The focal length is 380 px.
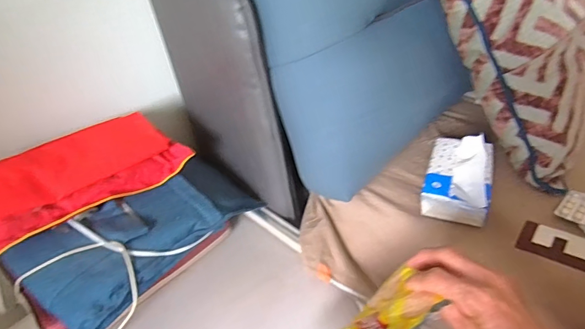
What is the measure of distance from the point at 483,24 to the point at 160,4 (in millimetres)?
497

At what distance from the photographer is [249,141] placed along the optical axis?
2.098 feet

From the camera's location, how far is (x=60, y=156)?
1.843ft

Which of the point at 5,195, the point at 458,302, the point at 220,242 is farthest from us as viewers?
the point at 220,242

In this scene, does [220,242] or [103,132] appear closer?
[103,132]

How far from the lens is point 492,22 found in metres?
0.503

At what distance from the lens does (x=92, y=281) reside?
0.507 m

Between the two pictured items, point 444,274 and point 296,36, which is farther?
point 296,36

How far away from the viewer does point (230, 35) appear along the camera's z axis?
539 mm

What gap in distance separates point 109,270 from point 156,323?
0.114m

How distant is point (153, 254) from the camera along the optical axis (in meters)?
0.547

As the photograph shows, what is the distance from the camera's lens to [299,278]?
604 millimetres

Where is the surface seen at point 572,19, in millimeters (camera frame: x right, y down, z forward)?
(416, -216, 537)

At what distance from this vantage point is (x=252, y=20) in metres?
0.508

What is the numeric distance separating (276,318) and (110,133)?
1.228ft

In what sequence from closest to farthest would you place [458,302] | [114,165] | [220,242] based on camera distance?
[458,302], [114,165], [220,242]

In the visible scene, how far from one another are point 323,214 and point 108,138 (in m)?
0.357

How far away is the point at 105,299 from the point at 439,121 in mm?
628

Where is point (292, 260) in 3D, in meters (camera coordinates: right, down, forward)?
(0.002, 0.155, 0.628)

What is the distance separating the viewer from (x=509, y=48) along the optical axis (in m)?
0.514

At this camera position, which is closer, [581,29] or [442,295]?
[442,295]

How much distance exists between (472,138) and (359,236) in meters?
0.239

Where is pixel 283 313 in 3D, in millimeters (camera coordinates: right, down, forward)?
(-11, 221, 577)
